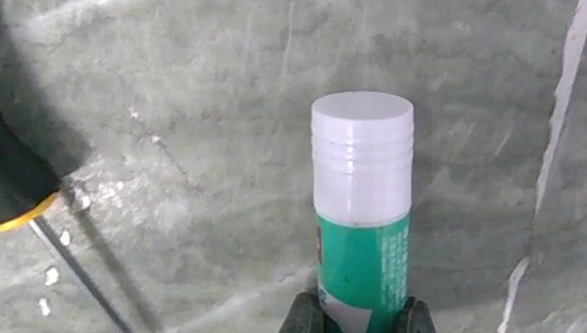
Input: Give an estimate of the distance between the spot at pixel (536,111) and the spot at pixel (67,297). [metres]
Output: 0.115 metres
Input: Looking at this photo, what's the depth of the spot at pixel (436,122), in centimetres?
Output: Depth: 13.3 centimetres.
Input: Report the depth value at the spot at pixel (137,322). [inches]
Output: That's 6.1 inches.
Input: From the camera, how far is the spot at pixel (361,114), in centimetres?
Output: I'd estimate 11.7 centimetres.
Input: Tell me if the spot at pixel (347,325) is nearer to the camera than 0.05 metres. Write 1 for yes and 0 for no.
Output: 0
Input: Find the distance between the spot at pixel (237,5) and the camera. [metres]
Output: Around 0.126 metres.
